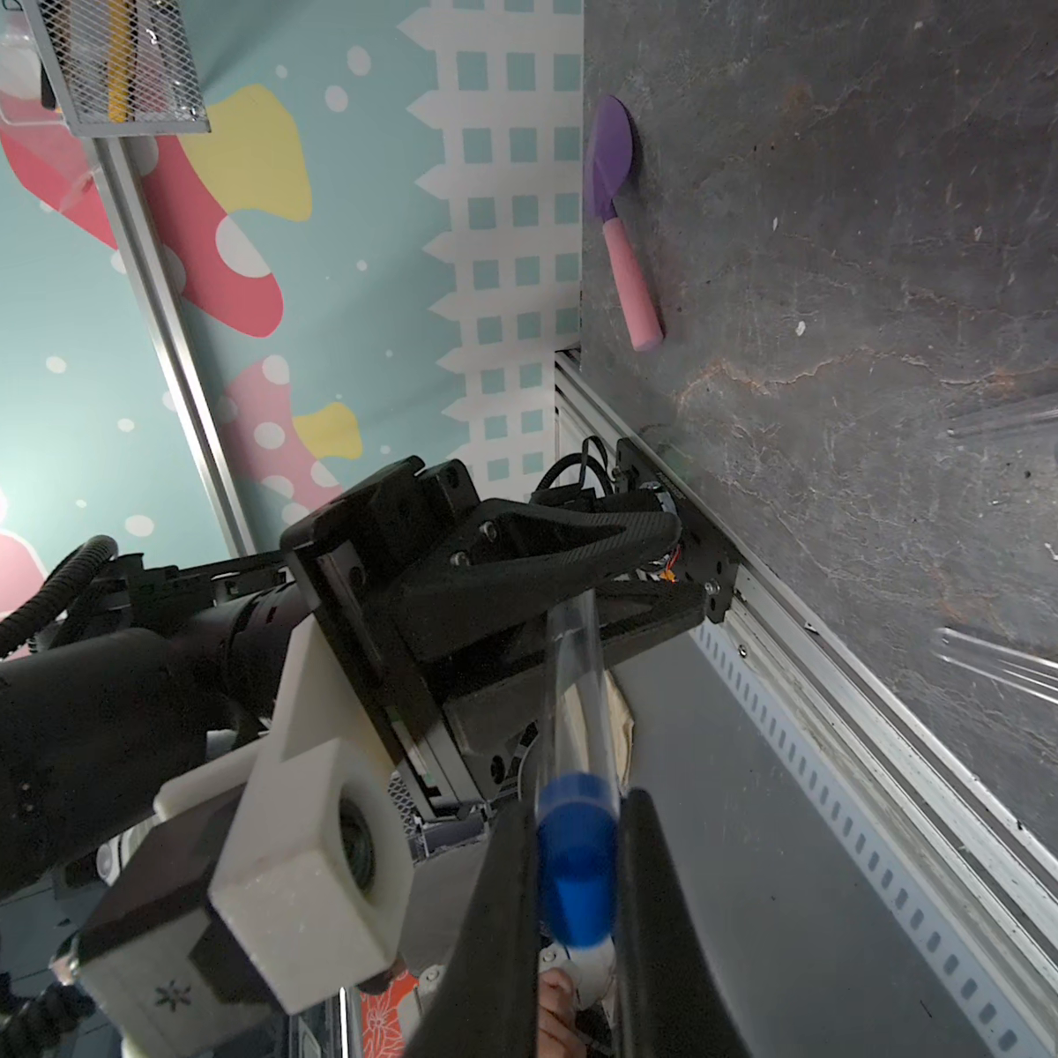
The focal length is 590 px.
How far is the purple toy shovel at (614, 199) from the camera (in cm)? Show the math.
Physical size ≈ 20.9 cm
Edges: (600, 101), (638, 350)
Size in pixels = sqrt((638 - 600)^2 + (350 - 101)^2) = 252 px
Distance = focal length * physical size / size in pixels = 590 * 20.9 / 252 = 48.9 cm
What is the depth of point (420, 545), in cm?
19.3
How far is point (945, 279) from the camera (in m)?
0.257
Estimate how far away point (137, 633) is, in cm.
18.1
